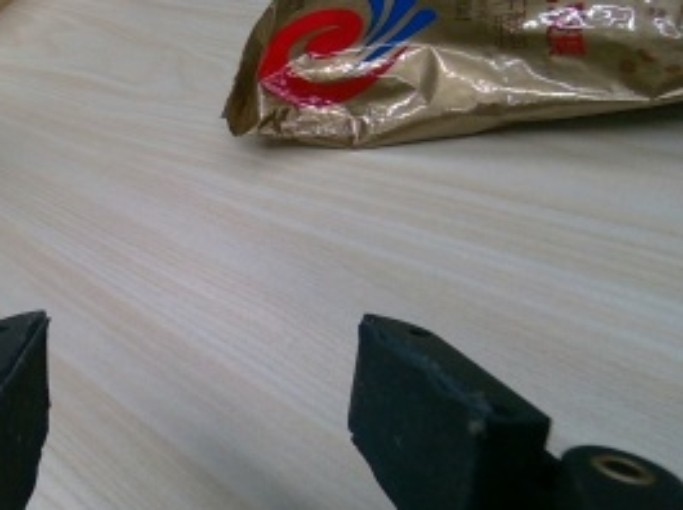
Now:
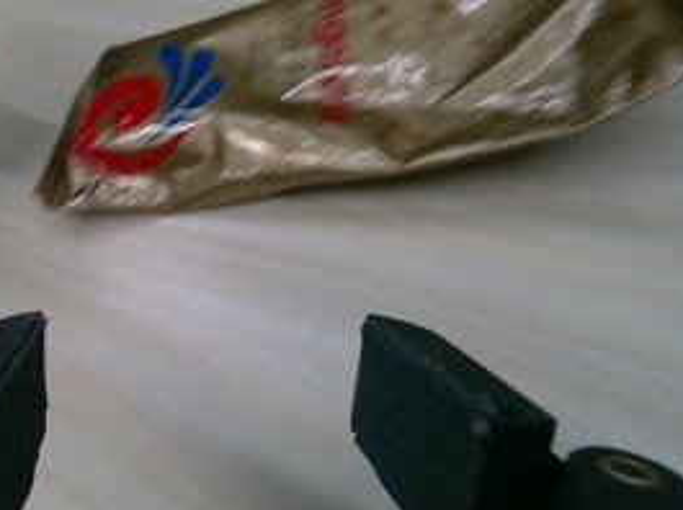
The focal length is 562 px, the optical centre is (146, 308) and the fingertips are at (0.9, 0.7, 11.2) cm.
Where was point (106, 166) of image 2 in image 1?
[295, 97]
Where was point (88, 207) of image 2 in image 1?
[274, 137]
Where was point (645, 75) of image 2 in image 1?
out of view
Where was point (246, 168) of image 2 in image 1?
[460, 101]
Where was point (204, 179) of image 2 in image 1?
[409, 111]
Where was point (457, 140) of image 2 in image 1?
out of view
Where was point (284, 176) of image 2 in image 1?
[505, 109]
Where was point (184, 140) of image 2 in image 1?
[387, 72]
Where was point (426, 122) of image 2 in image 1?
[678, 56]
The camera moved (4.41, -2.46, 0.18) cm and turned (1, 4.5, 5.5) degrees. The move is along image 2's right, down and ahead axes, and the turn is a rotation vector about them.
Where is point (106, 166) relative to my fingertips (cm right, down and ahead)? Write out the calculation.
Same point in image 1: (295, 97)
Lens distortion: small
With the camera's turn undone = (295, 97) rotated by (-1, -4.5, -5.5) degrees = (228, 100)
Parallax in x = 228 - 106 = 122 px
Pixels from centre = 228 - 146 = 82 px
Depth = (focal length * move right - pixels from centre * move ahead) / parallax = (562 * 4.41 - 82 * 0.18) / 122 = (2478.42 - 14.76) / 122 = 2463.66 / 122 = 20.2 cm
Right of the camera = (x - centre x) * depth / focal length = (106 - 146) * 20.2 / 562 = -1.4 cm
Down from the camera = (y - centre y) * depth / focal length = (166 - 308) * 20.2 / 562 = -5.1 cm
Offset = (right, down, depth) - fingertips = (-1.4, -5.1, 20.2) - (0.9, 0.7, 11.2) = (-2.3, -5.8, 9.0) cm
Between the fingers? no
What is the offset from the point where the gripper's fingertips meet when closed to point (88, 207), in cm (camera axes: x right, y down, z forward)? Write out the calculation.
Same point in image 1: (274, 137)
Lens distortion: small
With the camera's turn undone = (274, 137) rotated by (-1, -4.5, -5.5) degrees = (212, 141)
Parallax in x = 212 - 88 = 124 px
Pixels from centre = 212 - 146 = 66 px
Depth = (focal length * move right - pixels from centre * move ahead) / parallax = (562 * 4.41 - 66 * 0.18) / 124 = (2478.42 - 11.88) / 124 = 2466.54 / 124 = 19.9 cm
Right of the camera = (x - centre x) * depth / focal length = (88 - 146) * 19.9 / 562 = -2.1 cm
Down from the camera = (y - centre y) * depth / focal length = (207 - 308) * 19.9 / 562 = -3.6 cm
Offset = (right, down, depth) - fingertips = (-2.1, -3.6, 19.9) - (0.9, 0.7, 11.2) = (-3.0, -4.3, 8.7) cm
Between the fingers? no
